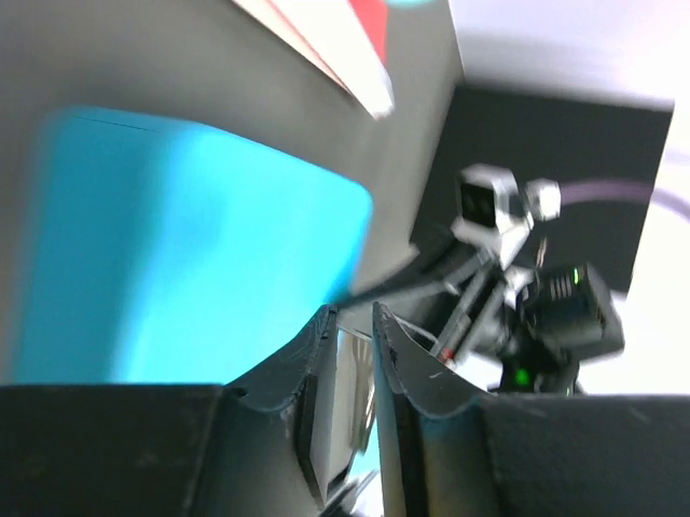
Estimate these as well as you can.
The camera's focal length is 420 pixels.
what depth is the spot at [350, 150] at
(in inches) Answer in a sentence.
Measured from the camera, the spot at [350, 150] is 16.2 inches away.

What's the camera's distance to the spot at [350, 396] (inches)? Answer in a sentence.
The spot at [350, 396] appears at a camera distance of 24.1 inches.

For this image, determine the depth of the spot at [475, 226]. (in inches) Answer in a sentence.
The spot at [475, 226] sits 13.4 inches from the camera.

